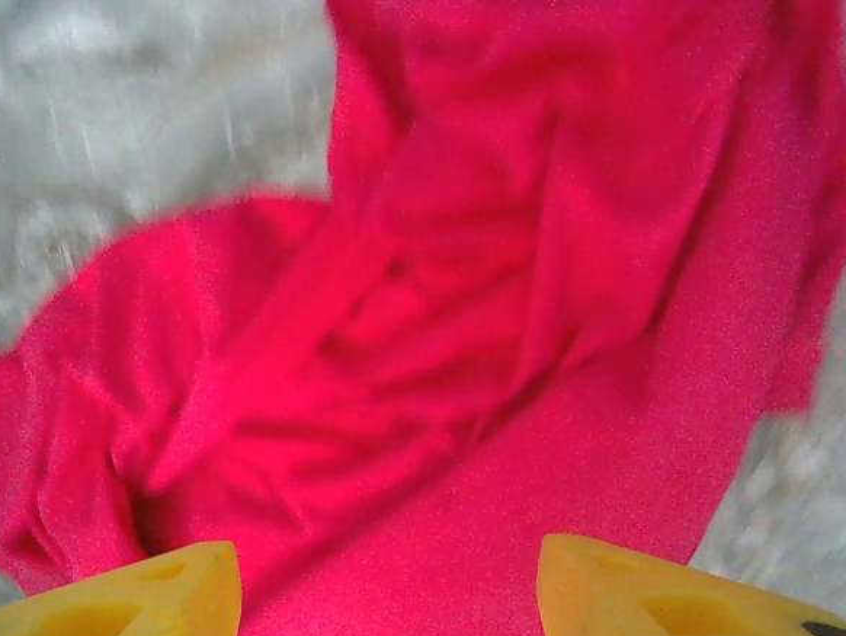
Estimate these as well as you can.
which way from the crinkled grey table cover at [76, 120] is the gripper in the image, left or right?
right
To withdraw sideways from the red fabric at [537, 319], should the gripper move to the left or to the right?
left
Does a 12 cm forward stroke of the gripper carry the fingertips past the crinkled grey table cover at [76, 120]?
no
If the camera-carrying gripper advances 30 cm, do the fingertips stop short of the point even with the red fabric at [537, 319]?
no
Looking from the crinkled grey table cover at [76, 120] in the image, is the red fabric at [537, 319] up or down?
down
